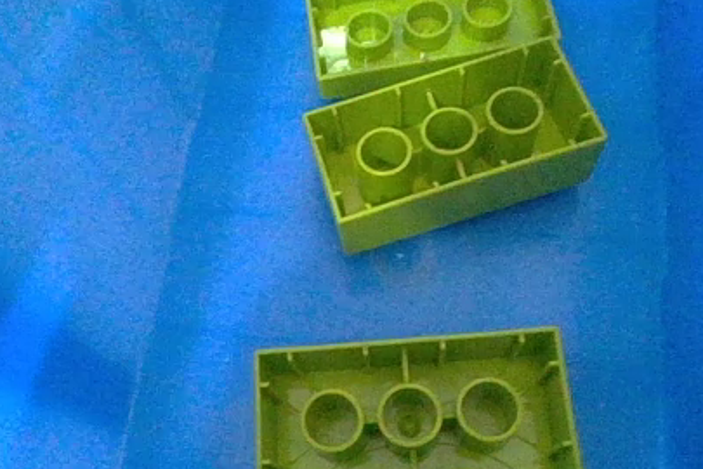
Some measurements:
| the lime-green lego brick at (493, 131) actual length | 0.065 m |
| the lime-green lego brick at (493, 131) span across | 0.036 m |
